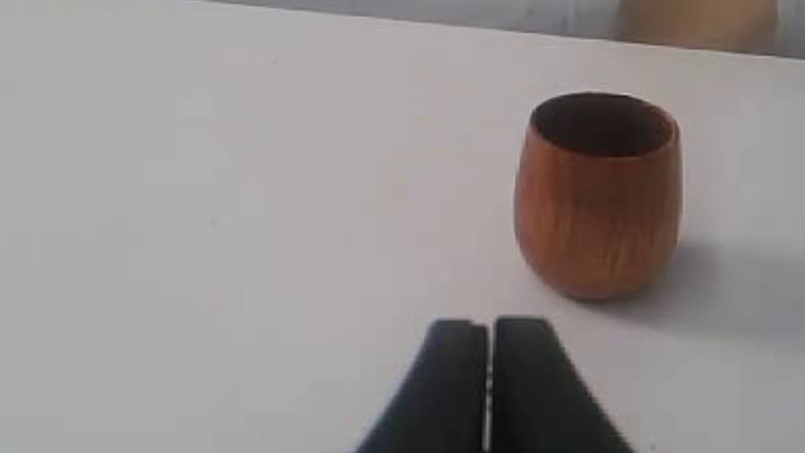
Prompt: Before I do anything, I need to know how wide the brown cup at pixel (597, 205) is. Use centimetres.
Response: 7.2 cm

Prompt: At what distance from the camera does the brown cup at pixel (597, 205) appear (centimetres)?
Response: 42.5 cm

